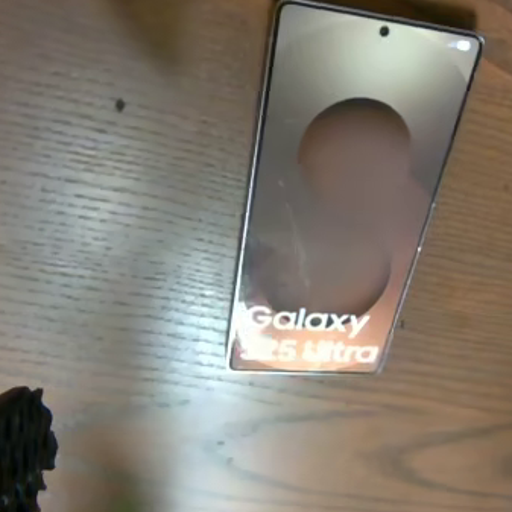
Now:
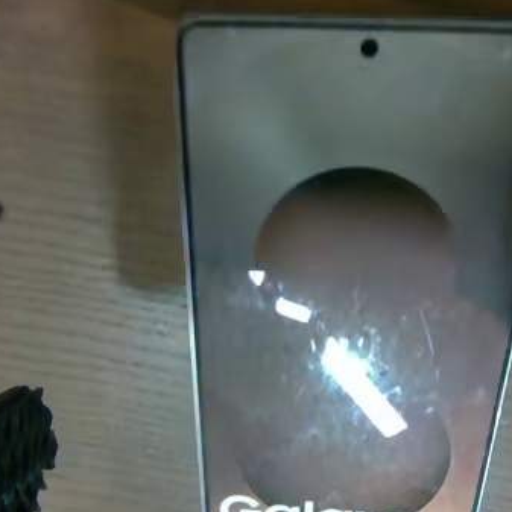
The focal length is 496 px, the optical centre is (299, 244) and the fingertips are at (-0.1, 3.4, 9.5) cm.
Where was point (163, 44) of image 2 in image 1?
[258, 7]
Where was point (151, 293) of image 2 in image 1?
[216, 171]
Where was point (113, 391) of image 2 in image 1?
[177, 239]
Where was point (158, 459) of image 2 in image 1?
[200, 289]
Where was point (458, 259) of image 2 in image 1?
[411, 159]
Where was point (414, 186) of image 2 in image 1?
[395, 112]
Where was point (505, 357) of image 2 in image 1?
[425, 218]
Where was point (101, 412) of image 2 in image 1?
[165, 255]
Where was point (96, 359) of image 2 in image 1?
[169, 216]
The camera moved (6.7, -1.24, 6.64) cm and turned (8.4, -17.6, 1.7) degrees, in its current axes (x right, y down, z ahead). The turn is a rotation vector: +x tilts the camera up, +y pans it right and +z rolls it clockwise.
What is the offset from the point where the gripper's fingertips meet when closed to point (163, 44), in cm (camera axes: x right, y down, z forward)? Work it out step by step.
In image 1: (258, 7)
Lens distortion: small
Without the rotation = (258, 7) rotated by (-8.4, 17.6, -1.7) degrees = (405, 87)
Shift in x = 405 - 163 = 242 px
Pixels from centre = 405 - 299 = 106 px
Depth = (focal length * move right - pixels from centre * move ahead) / shift = (496 * 6.7 - 106 * 6.64) / 242 = (3323.2 - 703.84) / 242 = 2619.36 / 242 = 10.8 cm
Right of the camera = (x - centre x) * depth / focal length = (163 - 299) * 10.8 / 496 = -3.0 cm
Down from the camera = (y - centre y) * depth / focal length = (44 - 244) * 10.8 / 496 = -4.4 cm
Offset = (right, down, depth) - fingertips = (-3.0, -4.4, 10.8) - (-0.1, 3.4, 9.5) = (-2.9, -7.8, 1.3) cm
Would closing now pinch that exact spot? no
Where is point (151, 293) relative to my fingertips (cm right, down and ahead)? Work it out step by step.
In image 1: (216, 171)
Lens distortion: small
Without the rotation = (216, 171) rotated by (-8.4, 17.6, -1.7) degrees = (369, 245)
Shift in x = 369 - 151 = 218 px
Pixels from centre = 369 - 299 = 70 px
Depth = (focal length * move right - pixels from centre * move ahead) / shift = (496 * 6.7 - 70 * 6.64) / 218 = (3323.2 - 464.8) / 218 = 2858.4 / 218 = 13.1 cm
Right of the camera = (x - centre x) * depth / focal length = (151 - 299) * 13.1 / 496 = -3.9 cm
Down from the camera = (y - centre y) * depth / focal length = (293 - 244) * 13.1 / 496 = 1.3 cm
Offset = (right, down, depth) - fingertips = (-3.9, 1.3, 13.1) - (-0.1, 3.4, 9.5) = (-3.8, -2.1, 3.6) cm
Would closing now pinch that exact spot? no
